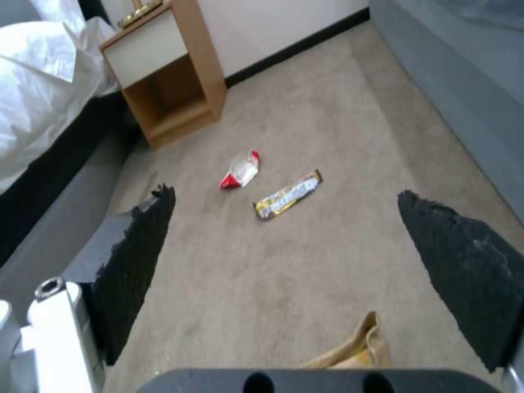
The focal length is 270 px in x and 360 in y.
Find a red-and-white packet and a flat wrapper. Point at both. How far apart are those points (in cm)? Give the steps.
Red-and-white packet: pixel (239, 171), depth ~ 90.9 cm
Flat wrapper: pixel (287, 195), depth ~ 76.5 cm
Difference in the image plane ~ 16.3 cm
Depth difference = 90.9 - 76.5 = 14.4 cm
Straight-line distance = sqrt(difference in the image plane**2 + depth difference**2) = sqrt(16.3**2 + 14.4**2) = 21.7 cm
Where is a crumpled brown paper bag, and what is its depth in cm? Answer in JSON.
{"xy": [357, 344], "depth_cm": 41.0}
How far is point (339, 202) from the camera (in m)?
0.681
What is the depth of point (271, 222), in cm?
73.6
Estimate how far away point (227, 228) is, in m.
0.798
